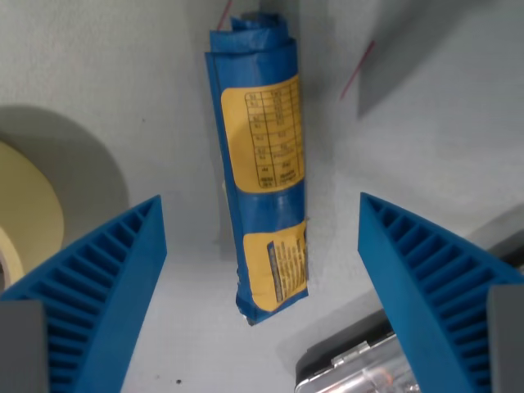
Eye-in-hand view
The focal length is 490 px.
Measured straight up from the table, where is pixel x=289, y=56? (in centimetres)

About 2.6 centimeters

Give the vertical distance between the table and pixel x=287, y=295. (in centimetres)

About 2.5 centimeters

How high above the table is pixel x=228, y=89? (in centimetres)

About 2.6 centimeters

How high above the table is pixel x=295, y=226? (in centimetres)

About 2.7 centimeters

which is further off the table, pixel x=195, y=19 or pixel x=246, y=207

Pixel x=246, y=207

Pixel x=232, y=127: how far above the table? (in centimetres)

About 2.6 centimeters

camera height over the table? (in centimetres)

About 23.5 centimeters

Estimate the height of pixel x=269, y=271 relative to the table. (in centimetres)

About 2.8 centimeters

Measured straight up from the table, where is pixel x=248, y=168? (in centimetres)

About 2.9 centimeters

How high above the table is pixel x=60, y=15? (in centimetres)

About 0.0 centimeters

